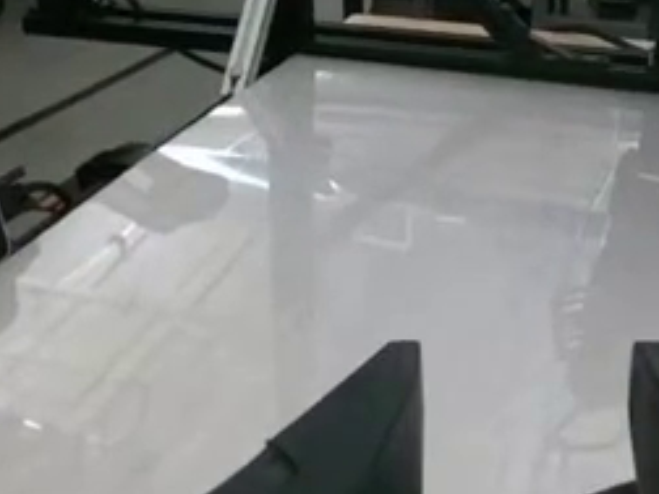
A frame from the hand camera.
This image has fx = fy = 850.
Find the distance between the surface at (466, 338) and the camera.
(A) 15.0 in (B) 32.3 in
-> (A)
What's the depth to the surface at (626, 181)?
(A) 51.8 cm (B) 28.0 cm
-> (A)
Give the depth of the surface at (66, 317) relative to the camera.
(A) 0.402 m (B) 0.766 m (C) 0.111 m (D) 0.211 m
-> (A)
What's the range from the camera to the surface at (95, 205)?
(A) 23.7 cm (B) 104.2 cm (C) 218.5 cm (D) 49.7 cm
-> (D)
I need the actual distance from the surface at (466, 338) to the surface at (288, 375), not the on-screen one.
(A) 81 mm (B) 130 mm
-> (A)
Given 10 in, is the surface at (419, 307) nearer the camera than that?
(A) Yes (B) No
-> (B)
